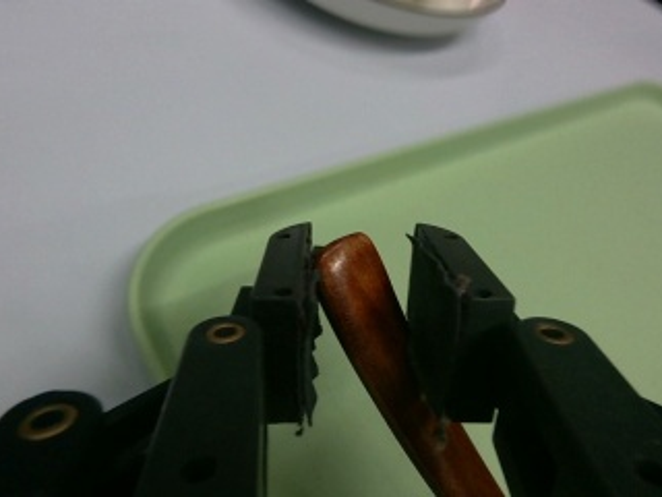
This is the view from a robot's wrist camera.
pixel (402, 25) depth value ... 0.245m
direct distance pixel (276, 216)–pixel (425, 162) ... 0.077m
closer: pixel (540, 371) or pixel (195, 23) ... pixel (540, 371)
depth reading for pixel (425, 162) ... 0.196m
